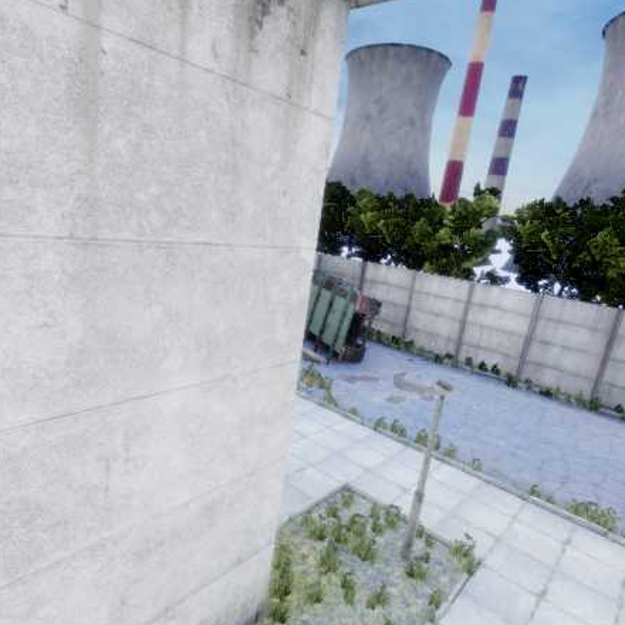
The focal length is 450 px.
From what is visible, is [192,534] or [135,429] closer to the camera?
[135,429]

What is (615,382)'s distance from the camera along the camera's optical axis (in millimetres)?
17970

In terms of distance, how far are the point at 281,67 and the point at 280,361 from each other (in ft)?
9.89

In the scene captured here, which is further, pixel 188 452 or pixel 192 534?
pixel 192 534

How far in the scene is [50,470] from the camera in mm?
3373

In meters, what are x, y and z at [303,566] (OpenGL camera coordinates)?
(-0.18, -4.29, -7.48)

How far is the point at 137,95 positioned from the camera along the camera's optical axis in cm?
330

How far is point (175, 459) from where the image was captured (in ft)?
14.3

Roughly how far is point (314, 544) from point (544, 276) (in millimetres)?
20288

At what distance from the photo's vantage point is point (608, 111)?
273 ft

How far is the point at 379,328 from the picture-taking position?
78.9 ft

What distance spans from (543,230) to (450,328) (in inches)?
249

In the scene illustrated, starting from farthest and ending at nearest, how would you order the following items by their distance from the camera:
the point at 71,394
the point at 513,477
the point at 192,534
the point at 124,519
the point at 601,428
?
1. the point at 601,428
2. the point at 513,477
3. the point at 192,534
4. the point at 124,519
5. the point at 71,394

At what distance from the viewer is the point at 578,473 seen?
1241cm

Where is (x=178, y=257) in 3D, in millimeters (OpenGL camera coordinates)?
(-1172, 465, -3876)

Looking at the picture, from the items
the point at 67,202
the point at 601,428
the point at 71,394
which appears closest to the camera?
the point at 67,202

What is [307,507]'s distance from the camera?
8913 millimetres

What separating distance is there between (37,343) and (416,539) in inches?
314

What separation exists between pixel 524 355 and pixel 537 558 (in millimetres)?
12367

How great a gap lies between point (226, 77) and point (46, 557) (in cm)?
426

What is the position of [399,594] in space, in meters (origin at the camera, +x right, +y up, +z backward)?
(1.38, -4.56, -7.24)

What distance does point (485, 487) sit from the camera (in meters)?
10.9
